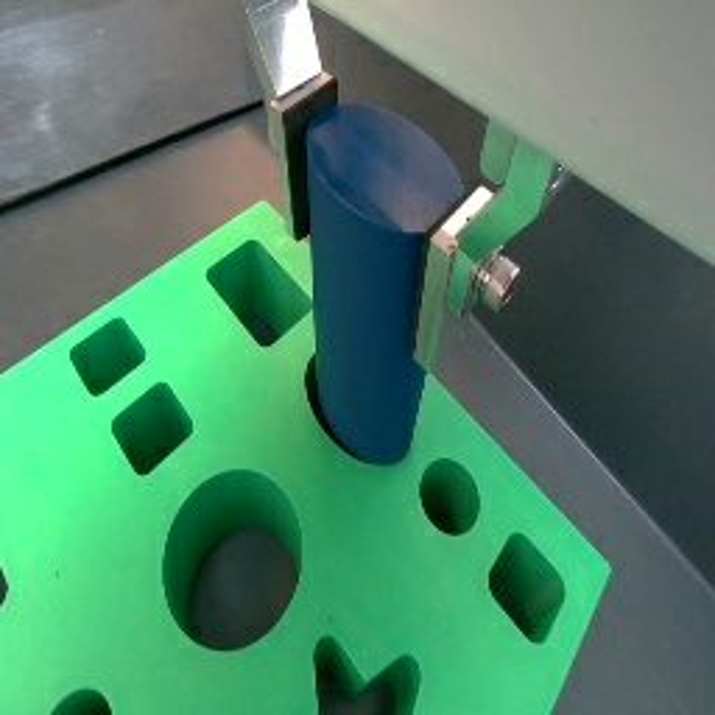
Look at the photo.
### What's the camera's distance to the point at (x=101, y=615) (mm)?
153

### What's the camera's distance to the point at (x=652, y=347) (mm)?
232

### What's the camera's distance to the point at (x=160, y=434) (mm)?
217

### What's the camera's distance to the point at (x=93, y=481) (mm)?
175

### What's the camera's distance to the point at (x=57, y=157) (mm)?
315

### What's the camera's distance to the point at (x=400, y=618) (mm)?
164

